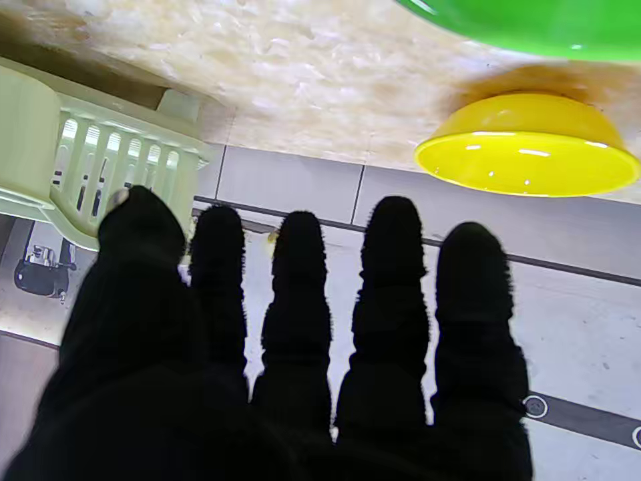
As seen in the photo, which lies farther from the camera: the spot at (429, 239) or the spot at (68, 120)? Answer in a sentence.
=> The spot at (429, 239), it's more distant.
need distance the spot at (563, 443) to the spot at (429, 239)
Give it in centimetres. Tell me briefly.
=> 32.3 centimeters
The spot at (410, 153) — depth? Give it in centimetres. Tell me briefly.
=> Somewhere near 44.9 centimeters.
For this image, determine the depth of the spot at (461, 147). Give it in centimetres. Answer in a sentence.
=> That's 31.2 centimeters.
